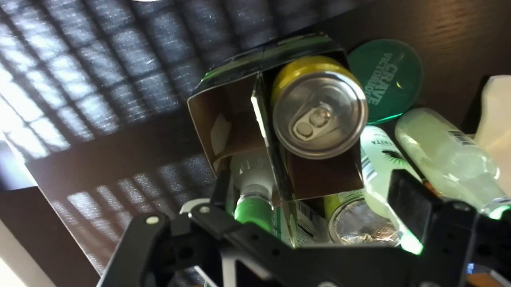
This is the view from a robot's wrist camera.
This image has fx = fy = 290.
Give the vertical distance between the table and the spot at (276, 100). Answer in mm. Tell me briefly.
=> It's 143 millimetres up.
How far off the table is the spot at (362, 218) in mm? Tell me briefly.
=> Its height is 56 millimetres.
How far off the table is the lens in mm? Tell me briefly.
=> The camera is at 299 millimetres.
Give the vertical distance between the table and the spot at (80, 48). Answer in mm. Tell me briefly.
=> Its height is 0 millimetres.
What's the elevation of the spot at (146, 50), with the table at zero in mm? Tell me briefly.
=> It's 0 millimetres up.
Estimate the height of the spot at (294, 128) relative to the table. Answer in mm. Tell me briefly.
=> It's 144 millimetres up.
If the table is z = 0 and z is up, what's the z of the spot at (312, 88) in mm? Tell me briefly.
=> It's 142 millimetres up.
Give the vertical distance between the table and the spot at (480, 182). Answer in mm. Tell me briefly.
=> It's 117 millimetres up.
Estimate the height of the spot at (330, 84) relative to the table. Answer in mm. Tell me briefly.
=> Its height is 142 millimetres.
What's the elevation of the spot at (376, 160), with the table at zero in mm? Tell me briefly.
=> Its height is 72 millimetres.
